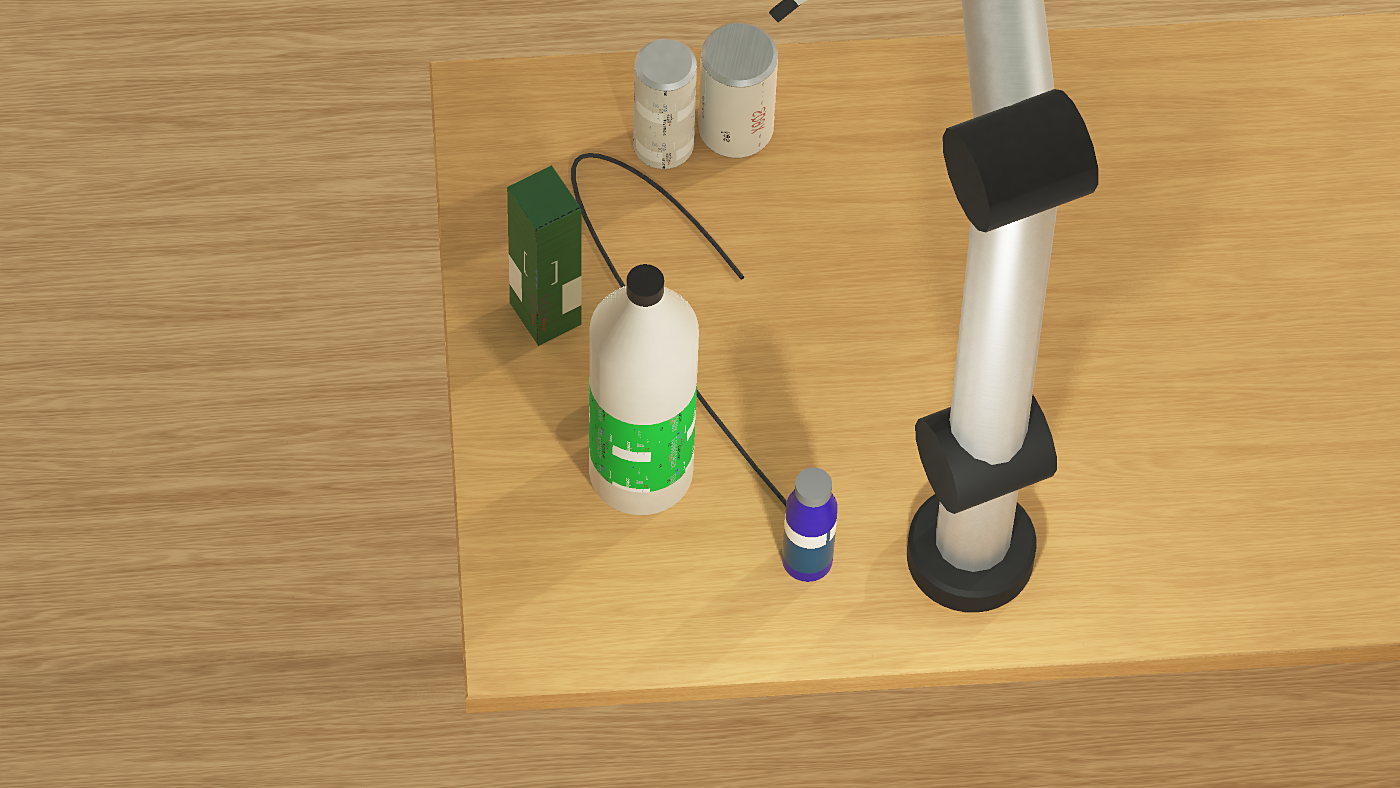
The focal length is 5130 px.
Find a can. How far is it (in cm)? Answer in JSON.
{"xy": [737, 90], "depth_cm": 438.3}
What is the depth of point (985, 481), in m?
4.09
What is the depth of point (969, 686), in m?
4.91
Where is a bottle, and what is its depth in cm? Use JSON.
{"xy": [810, 526], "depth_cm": 419.5}
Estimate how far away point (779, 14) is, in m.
4.22
